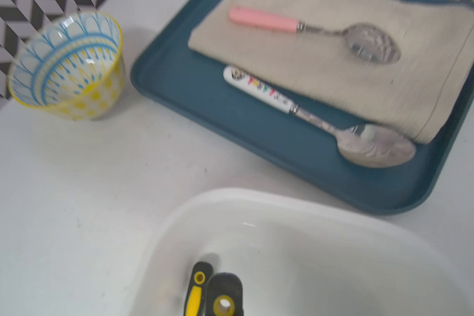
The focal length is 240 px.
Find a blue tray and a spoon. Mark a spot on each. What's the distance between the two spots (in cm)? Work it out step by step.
Blue tray: pixel (174, 75), depth ≈ 27.1 cm
Spoon: pixel (368, 41), depth ≈ 22.2 cm
Gap in the image plane ≈ 18.6 cm
Depth gap = 27.1 - 22.2 = 4.9 cm
Distance = √(gap in the image plane² + depth gap²) = √(18.6² + 4.9²) = 19.2 cm
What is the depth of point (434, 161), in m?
0.184
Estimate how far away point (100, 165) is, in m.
0.250
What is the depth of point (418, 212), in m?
0.180
